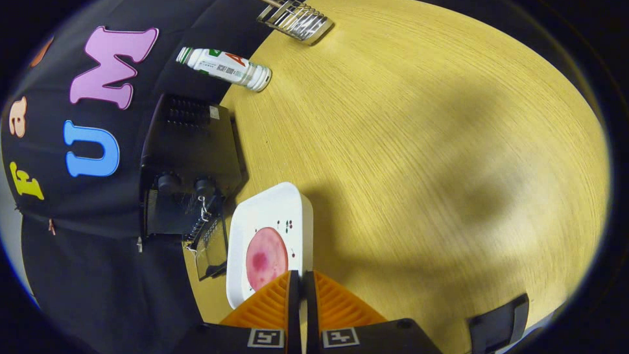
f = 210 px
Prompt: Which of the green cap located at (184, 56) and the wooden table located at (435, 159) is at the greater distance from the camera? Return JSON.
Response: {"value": "green cap"}

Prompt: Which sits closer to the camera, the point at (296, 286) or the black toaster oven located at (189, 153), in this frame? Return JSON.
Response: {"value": "point at (296, 286)"}

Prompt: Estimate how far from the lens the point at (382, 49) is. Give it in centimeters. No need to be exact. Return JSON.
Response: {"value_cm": 21}

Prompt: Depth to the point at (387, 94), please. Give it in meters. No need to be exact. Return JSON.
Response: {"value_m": 0.21}

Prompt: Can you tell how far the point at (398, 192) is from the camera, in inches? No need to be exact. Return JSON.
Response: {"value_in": 8}

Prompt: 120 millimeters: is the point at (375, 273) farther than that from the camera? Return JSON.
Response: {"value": true}

